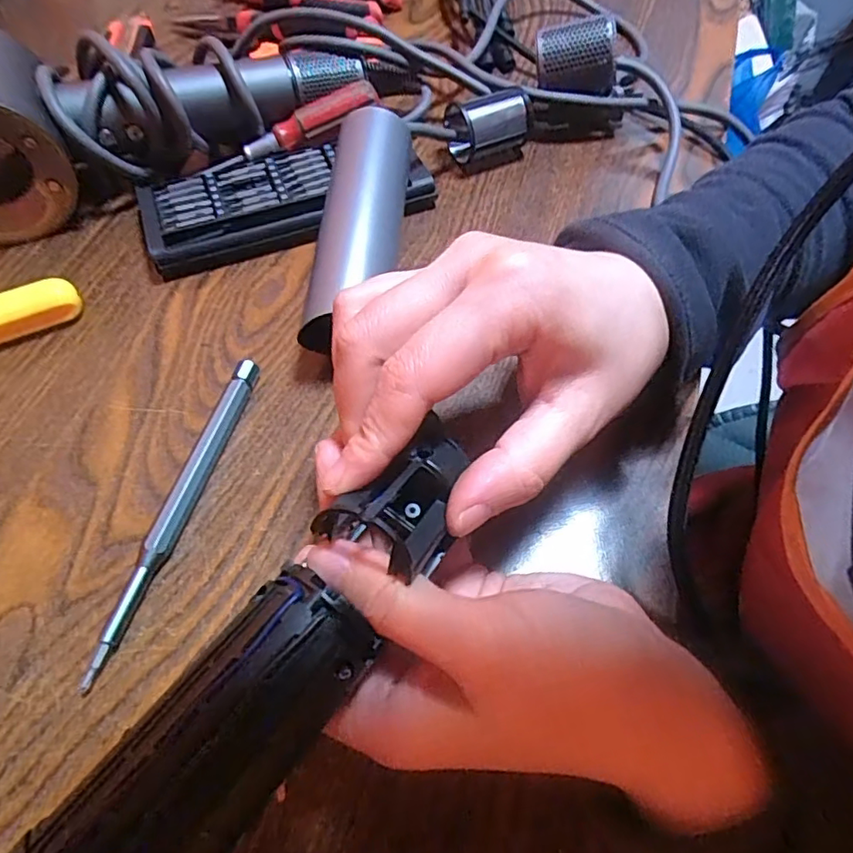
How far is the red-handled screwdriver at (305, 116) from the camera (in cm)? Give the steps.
Opposite edges: (244, 154), (374, 89)
Real size across the line of sight ≈ 8.5 cm
Size in pixels = √((374 − 244)² + (154 − 89)²) = 145 px
Focal length ≈ 560 px
Depth = focal length × real size ÷ size in pixels = 560 × 8.5 ÷ 145 = 32.8 cm
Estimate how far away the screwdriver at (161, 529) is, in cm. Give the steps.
Opposite edges: (256, 363), (79, 693)
Real size across the line of sight ≈ 14.8 cm
Size in pixels = √((256 − 79)² + (693 − 363)²) = 374 px
Depth = focal length × real size ÷ size in pixels = 560 × 14.8 ÷ 374 = 22.2 cm
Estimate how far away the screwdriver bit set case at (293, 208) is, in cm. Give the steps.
Opposite edges: (142, 238), (422, 162)
Real size across the line of sight ≈ 16.4 cm
Size in pixels = √((422 − 142)² + (238 − 162)²) = 290 px
Depth = focal length × real size ÷ size in pixels = 560 × 16.4 ÷ 290 = 31.7 cm
